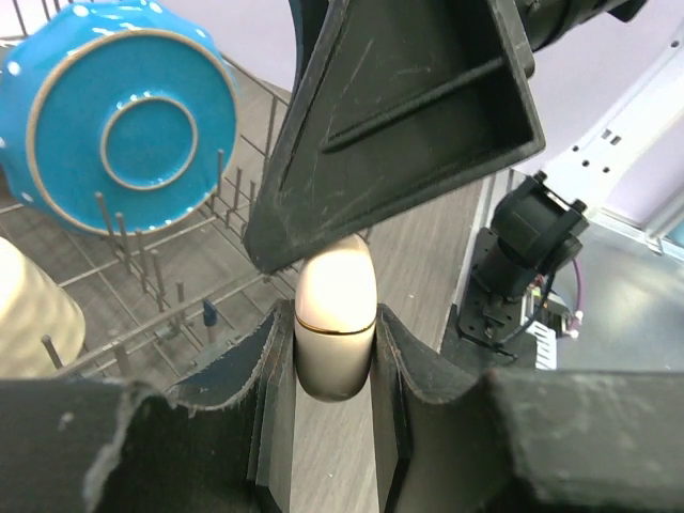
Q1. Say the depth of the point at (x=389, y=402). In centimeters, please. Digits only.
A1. 7.8

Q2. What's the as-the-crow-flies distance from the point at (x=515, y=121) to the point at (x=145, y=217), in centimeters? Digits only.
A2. 34.1

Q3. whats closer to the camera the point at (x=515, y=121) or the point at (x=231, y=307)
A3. point at (x=515, y=121)

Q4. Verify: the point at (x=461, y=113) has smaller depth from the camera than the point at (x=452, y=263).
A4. Yes.

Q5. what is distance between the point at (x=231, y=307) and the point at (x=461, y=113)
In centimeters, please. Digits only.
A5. 34.2

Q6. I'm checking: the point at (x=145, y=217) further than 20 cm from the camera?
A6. Yes.

